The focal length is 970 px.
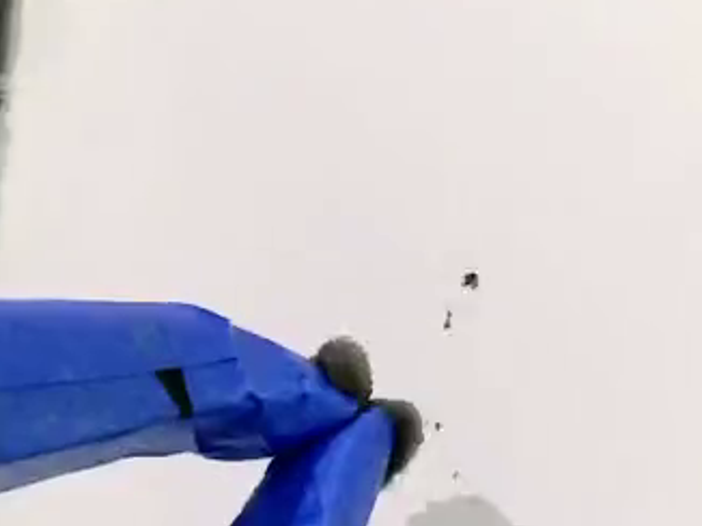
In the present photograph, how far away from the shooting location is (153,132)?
0.839 feet

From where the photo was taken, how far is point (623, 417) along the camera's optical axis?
14.7 cm

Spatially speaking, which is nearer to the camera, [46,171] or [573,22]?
[573,22]

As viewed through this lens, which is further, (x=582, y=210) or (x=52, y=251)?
(x=52, y=251)

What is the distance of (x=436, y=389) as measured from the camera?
0.172 metres

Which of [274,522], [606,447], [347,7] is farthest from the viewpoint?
[347,7]

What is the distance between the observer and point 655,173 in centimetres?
16.1

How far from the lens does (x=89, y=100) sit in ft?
0.925

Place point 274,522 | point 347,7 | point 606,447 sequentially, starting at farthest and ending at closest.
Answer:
point 347,7 → point 606,447 → point 274,522

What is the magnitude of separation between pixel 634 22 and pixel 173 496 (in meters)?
0.130

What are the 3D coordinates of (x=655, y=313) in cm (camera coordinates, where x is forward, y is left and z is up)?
(15.1, -4.8, -0.8)

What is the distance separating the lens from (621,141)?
167mm

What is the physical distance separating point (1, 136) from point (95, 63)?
0.042 meters

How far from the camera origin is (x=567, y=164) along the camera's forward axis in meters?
0.172

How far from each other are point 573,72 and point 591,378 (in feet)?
0.197

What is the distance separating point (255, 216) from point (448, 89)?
0.172 feet

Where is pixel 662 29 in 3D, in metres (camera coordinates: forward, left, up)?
(0.171, -0.055, 0.042)

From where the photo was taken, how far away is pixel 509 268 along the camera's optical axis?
6.76 inches

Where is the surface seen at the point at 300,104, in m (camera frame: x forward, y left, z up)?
(0.224, 0.011, 0.035)

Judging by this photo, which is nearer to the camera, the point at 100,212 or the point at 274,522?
the point at 274,522

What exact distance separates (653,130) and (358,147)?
66mm

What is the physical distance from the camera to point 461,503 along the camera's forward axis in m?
0.160
